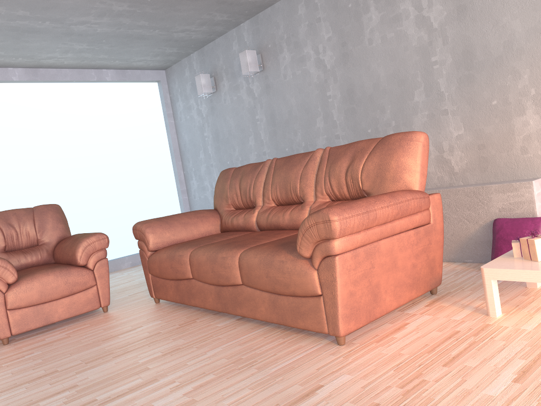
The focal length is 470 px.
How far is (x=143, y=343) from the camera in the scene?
2731 millimetres

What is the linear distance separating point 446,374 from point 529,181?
1.70 metres

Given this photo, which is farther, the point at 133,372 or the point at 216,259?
the point at 216,259

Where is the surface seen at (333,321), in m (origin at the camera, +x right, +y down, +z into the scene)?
(0.29, 0.55, 2.17)

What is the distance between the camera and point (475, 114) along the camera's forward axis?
3.26 m

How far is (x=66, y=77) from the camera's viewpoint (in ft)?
18.1

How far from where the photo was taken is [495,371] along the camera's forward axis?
171 centimetres

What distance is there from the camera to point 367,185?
109 inches

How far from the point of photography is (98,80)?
575cm

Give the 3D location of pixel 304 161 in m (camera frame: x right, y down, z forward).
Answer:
(0.24, -0.29, 3.25)

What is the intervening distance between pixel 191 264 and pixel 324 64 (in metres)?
2.23

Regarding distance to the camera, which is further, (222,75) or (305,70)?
(222,75)

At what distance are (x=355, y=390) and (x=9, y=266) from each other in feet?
8.50

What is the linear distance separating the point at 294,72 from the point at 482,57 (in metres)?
1.83

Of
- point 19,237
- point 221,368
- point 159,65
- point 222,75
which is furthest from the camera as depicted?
point 159,65

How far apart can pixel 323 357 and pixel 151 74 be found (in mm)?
5087

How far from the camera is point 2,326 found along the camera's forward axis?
3.18 meters

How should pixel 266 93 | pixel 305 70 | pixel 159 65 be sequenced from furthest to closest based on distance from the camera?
pixel 159 65
pixel 266 93
pixel 305 70

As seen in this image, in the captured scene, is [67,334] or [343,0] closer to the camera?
[67,334]

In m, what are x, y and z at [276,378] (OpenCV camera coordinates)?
(0.02, 0.74, 1.96)

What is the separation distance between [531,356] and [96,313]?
305 centimetres

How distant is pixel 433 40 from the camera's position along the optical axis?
340 cm

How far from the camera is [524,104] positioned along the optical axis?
3.01 meters
